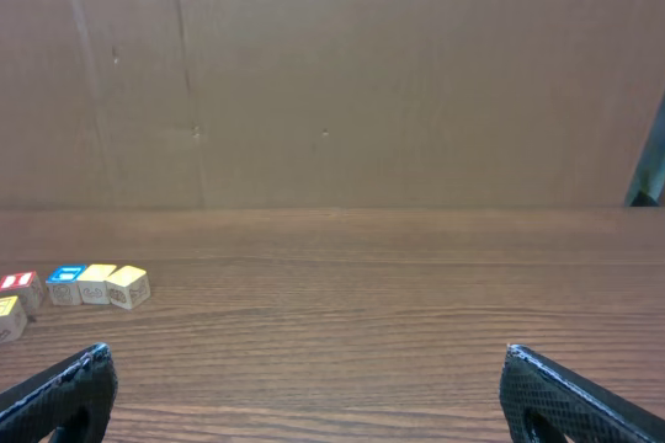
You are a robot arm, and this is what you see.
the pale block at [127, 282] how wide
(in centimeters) Maybe 3.9 cm.
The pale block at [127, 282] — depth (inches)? The pale block at [127, 282] sits about 15.7 in away.
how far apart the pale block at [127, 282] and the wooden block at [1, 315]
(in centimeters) About 10.7 cm.
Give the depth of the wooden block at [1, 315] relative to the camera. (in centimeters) That's 35.5 cm.
